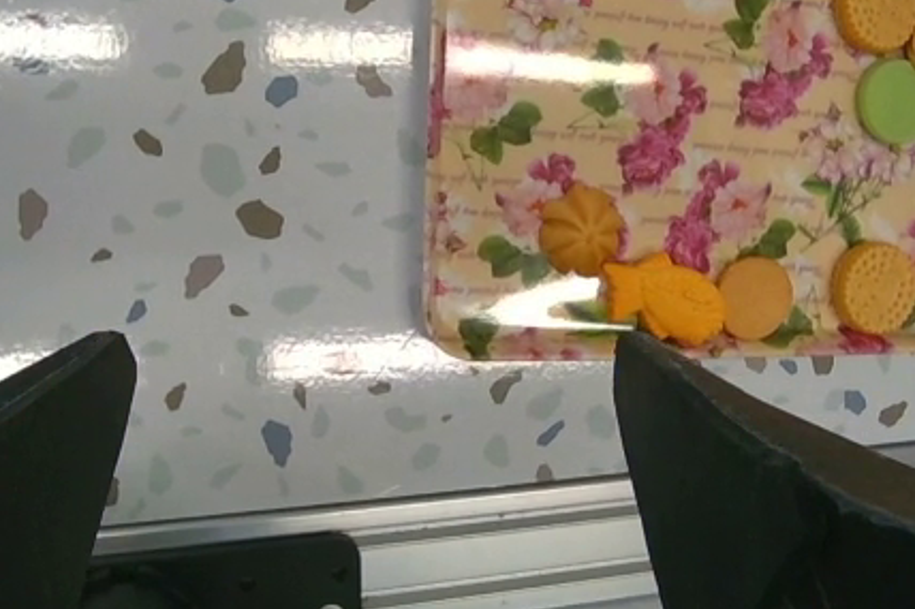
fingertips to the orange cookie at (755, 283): 31.7 cm.
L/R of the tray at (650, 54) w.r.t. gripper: Right.
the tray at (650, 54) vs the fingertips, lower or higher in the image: Higher.
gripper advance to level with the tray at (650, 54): 24.3 cm.
